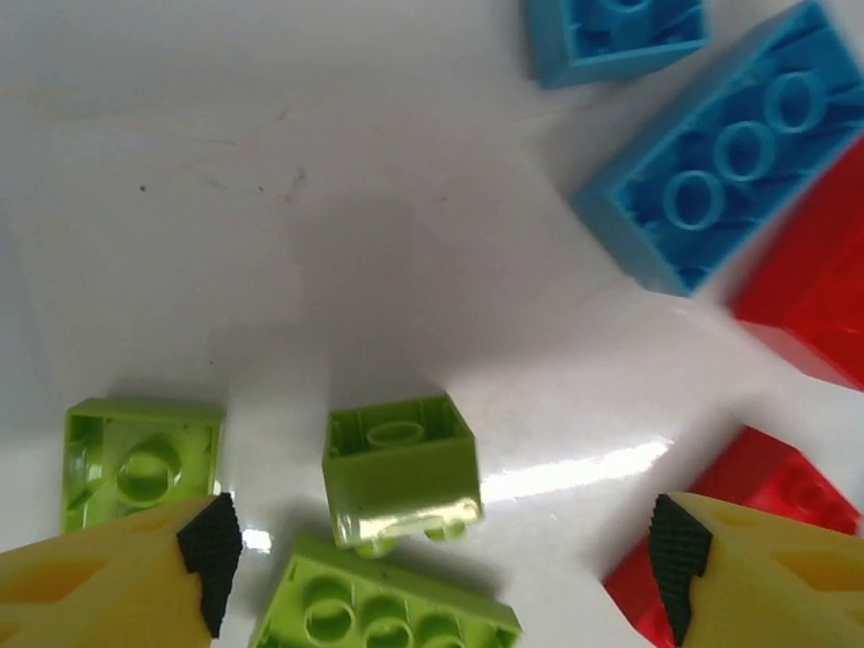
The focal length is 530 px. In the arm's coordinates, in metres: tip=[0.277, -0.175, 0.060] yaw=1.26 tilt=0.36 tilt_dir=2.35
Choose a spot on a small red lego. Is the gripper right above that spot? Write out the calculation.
Small red lego: pixel (760, 473)
Going straight down, the gripper lands at: (429, 488)
Offset right in the image ≈ 0.091 m
Offset up in the image ≈ -0.013 m (as if seen from straight overhead; perspective puts the point's pixel above the landing spot)
Image right, in the arm's axes = (cos(yaw), sin(yaw)) = (cos(1.26), sin(1.26)) = (0.306, 0.952)
Image up, in the arm's axes = (-sin(yaw), cos(yaw)) = (-0.952, 0.306)
Move = offset right × image right + offset up × image up = 0.091 × (0.306, 0.952) + (-0.013) × (-0.952, 0.306) = (0.040, 0.083) m
New position = tip + move = (0.277, -0.175) + (0.040, 0.083) = (0.317, -0.092) m
Distance to move = √(0.040² + 0.083²) = 0.092 m
Lined up (within 0.02 m)? 0.092 ≥ 0.02, so no
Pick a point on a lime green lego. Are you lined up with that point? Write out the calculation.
Lime green lego: pixel (139, 452)
Going straight down, the gripper lands at: (429, 488)
Offset right in the image ≈ -0.063 m
Offset up in the image ≈ 0.003 m
Image right, in the arm's axes = (cos(yaw), sin(yaw)) = (cos(1.26), sin(1.26)) = (0.306, 0.952)
Image up, in the arm's axes = (-sin(yaw), cos(yaw)) = (-0.952, 0.306)
Move = offset right × image right + offset up × image up = -0.063 × (0.306, 0.952) + 0.003 × (-0.952, 0.306) = (-0.022, -0.059) m
New position = tip + move = (0.277, -0.175) + (-0.022, -0.059) = (0.255, -0.234) m
Distance to move = √((-0.022)² + (-0.059)²) = 0.063 m
Lined up (within 0.02 m)? 0.063 ≥ 0.02, so no
